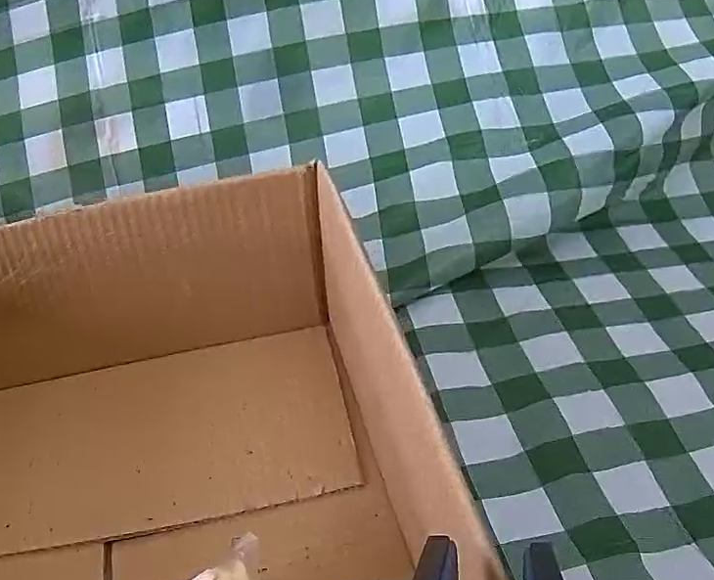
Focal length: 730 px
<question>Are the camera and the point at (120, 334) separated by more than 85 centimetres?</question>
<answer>no</answer>
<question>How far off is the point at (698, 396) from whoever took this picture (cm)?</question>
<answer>Maybe 39.2 centimetres.</answer>
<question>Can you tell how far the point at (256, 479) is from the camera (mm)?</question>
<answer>Maybe 333 millimetres.</answer>
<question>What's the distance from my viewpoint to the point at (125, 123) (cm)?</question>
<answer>Estimated at 57.5 centimetres.</answer>
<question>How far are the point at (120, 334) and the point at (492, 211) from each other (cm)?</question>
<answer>About 26.7 centimetres apart.</answer>
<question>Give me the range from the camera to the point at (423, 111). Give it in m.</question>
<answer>Its depth is about 0.577 metres.</answer>
